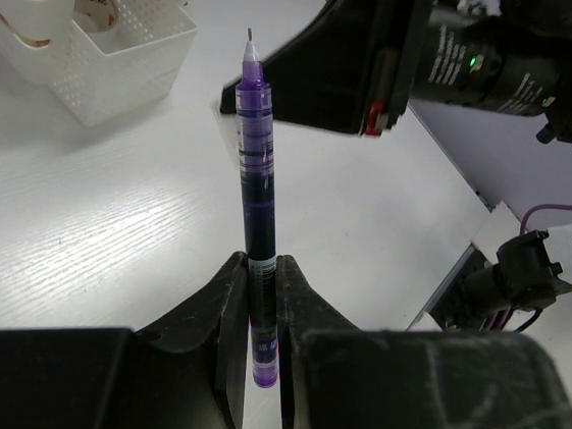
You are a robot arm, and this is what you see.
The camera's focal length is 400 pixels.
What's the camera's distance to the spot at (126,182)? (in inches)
15.5in

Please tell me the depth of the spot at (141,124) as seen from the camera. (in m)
0.433m

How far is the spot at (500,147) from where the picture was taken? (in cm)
76.4cm

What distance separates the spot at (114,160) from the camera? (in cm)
39.7cm

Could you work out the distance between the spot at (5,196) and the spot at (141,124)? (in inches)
6.1in

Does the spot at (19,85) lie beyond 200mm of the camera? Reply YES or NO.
YES

